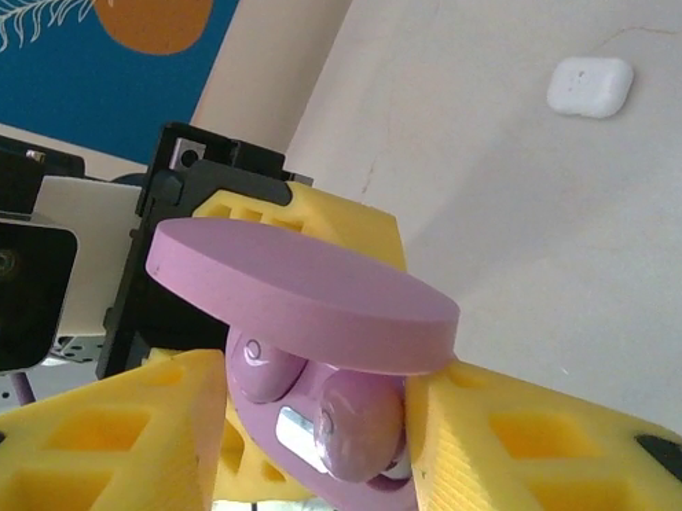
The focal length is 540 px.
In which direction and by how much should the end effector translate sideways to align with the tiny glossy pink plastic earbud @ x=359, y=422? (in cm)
right 0.7
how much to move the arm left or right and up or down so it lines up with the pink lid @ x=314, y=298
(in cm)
left 0.1; up 2.2
